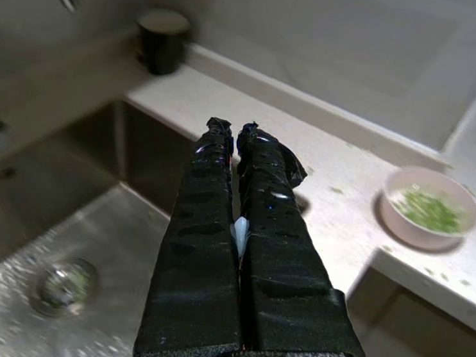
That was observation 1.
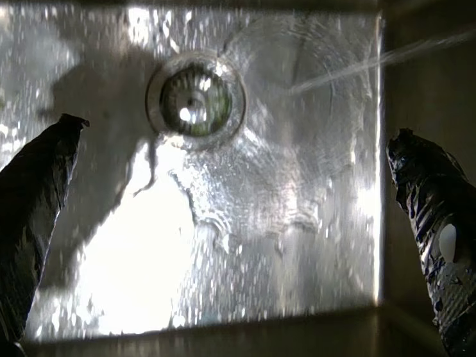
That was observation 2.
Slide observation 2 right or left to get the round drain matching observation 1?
left
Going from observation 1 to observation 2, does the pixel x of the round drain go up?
yes
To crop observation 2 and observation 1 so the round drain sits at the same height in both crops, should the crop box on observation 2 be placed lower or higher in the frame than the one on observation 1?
higher
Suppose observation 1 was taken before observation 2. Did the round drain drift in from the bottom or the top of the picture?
the bottom
